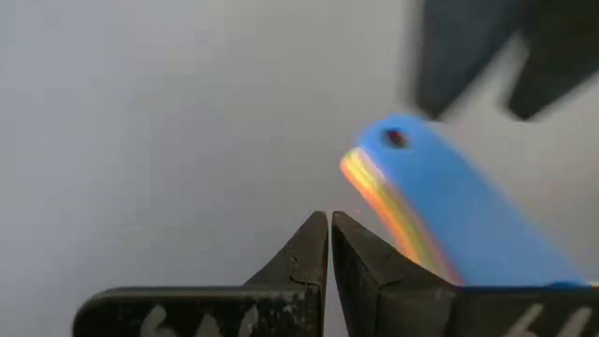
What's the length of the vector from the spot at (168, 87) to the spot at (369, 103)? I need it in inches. about 4.7 in
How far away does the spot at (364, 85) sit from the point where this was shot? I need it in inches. about 7.7 in
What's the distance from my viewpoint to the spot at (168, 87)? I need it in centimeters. about 16.3 cm
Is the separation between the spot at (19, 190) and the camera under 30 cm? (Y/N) Y
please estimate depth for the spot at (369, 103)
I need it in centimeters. about 19.3 cm
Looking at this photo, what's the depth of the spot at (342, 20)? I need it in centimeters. about 20.7 cm
